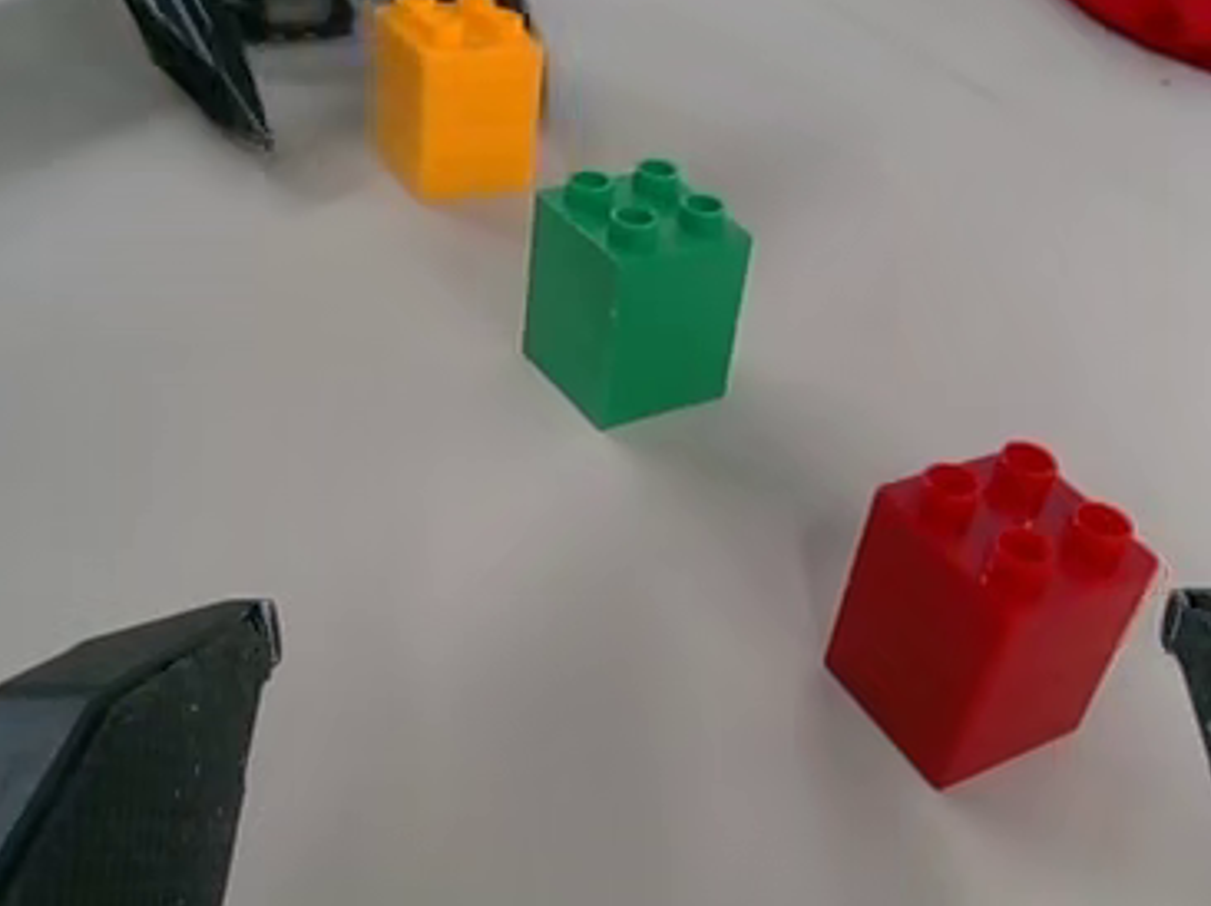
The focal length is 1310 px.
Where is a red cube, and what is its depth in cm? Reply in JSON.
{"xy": [994, 593], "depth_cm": 18.0}
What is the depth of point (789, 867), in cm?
18.3
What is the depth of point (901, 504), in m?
0.193
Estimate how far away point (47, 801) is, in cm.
6.6
